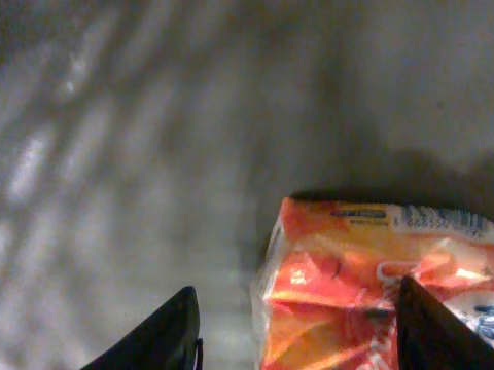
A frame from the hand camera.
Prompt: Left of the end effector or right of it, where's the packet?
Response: Right

